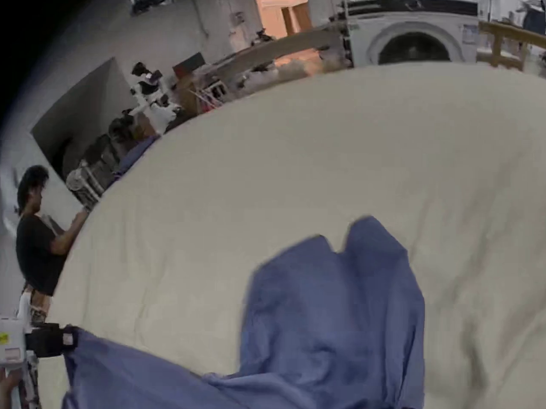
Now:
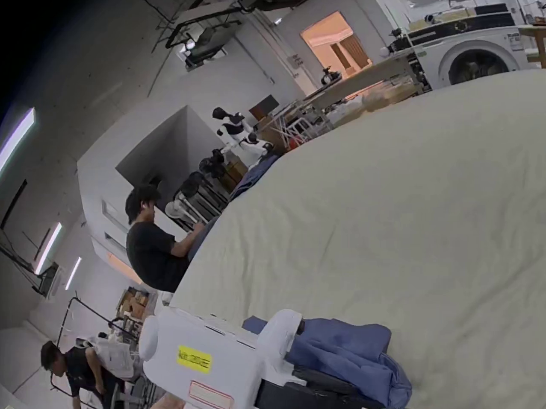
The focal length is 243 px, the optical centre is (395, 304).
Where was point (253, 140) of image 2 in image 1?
[164, 103]
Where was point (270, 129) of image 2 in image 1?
[186, 90]
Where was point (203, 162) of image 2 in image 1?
[114, 123]
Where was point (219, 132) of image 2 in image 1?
[133, 92]
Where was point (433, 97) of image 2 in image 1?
[341, 76]
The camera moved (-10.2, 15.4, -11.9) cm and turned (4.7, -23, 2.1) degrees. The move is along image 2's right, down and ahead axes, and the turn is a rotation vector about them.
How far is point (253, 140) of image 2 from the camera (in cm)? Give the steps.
In image 1: (164, 103)
Lens distortion: too large to triangulate
Estimated depth ≈ 284.6 cm
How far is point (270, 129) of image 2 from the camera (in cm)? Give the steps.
In image 1: (186, 90)
Lens distortion: too large to triangulate
Estimated depth ≈ 336.6 cm
